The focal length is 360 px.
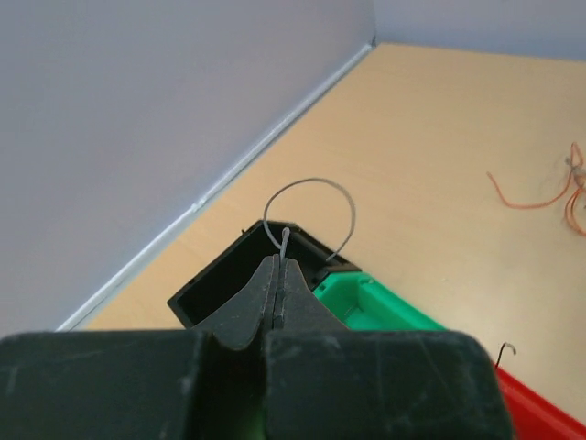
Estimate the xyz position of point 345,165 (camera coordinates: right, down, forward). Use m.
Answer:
(0.078, -0.093, 0.559)

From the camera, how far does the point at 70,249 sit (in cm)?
48.5

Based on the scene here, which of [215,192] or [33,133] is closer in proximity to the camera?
[33,133]

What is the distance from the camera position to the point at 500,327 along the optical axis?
0.353 meters

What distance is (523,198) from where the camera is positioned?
1.429ft

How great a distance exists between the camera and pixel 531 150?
0.477m

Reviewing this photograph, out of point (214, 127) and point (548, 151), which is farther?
point (214, 127)

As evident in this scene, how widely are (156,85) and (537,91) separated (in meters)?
0.565

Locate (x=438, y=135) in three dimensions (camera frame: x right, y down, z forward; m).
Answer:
(0.217, -0.137, 0.544)

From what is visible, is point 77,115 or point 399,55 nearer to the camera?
point 77,115

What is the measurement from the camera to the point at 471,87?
0.593 m

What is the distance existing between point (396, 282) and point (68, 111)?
434 mm

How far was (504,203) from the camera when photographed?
438 mm

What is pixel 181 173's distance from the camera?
1.867 ft

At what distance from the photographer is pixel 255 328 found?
78mm

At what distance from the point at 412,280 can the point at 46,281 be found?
475 mm

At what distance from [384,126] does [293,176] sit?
0.566 ft

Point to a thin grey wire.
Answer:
(352,210)

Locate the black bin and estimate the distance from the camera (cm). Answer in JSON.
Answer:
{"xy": [215, 284], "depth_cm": 41.3}
